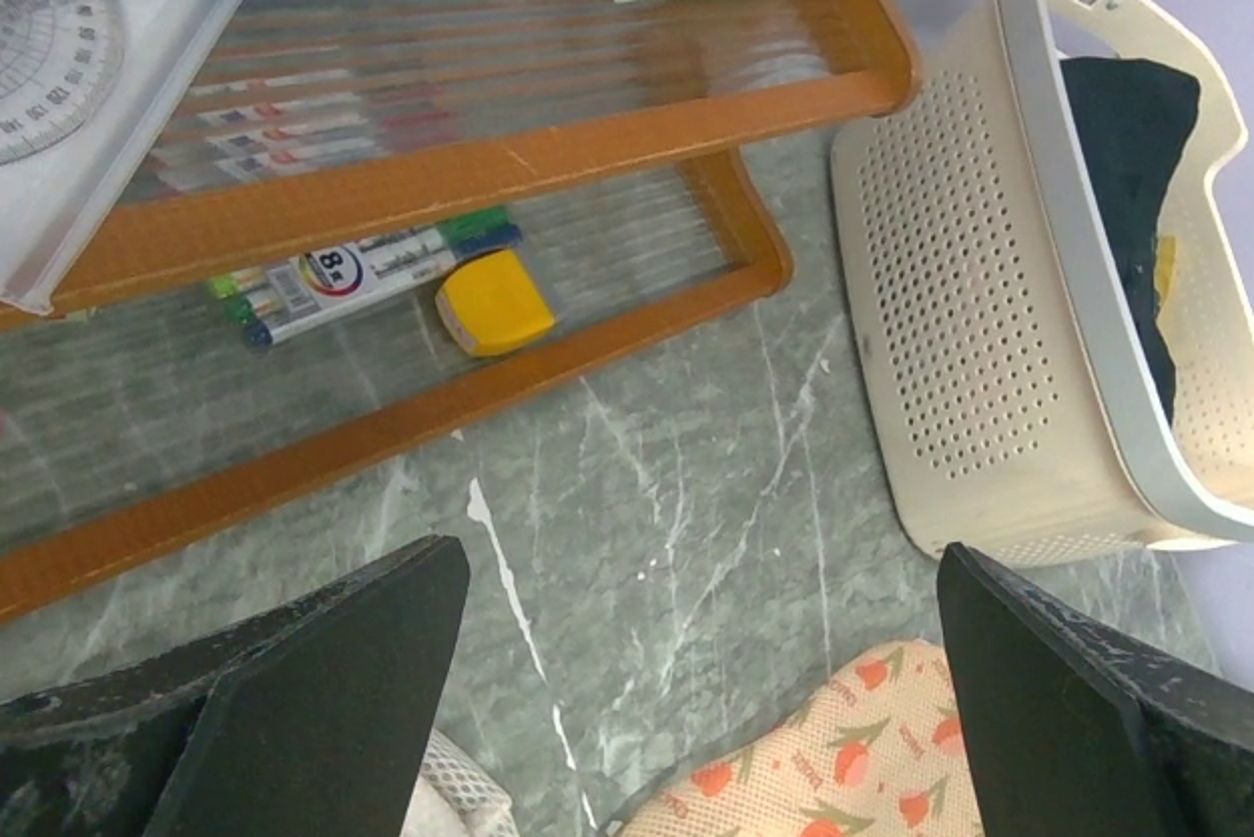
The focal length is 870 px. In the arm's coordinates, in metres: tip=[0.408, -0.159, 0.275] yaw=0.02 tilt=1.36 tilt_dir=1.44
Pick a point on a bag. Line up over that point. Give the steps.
Bag: at (829, 811)
Where the gripper would land: (351, 716)
Offset right in the image ≈ 0.225 m
Offset up in the image ≈ -0.030 m
Image right, in the arm's axes = (cos(yaw), sin(yaw)) = (cos(0.02), sin(0.02)) = (1.000, 0.020)
Image up, in the arm's axes = (-sin(yaw), cos(yaw)) = (-0.020, 1.000)
Move = offset right * image right + offset up * image up = 0.225 * (1.000, 0.020) + (-0.030) * (-0.020, 1.000) = (0.226, -0.025) m
New position = tip + move = (0.408, -0.159) + (0.226, -0.025) = (0.634, -0.184) m
Length of the move = sqrt(0.226^2 + (-0.025)^2) = 0.227 m
Lined up to begin with (within 0.02 m)? 0.227 >= 0.02, so no
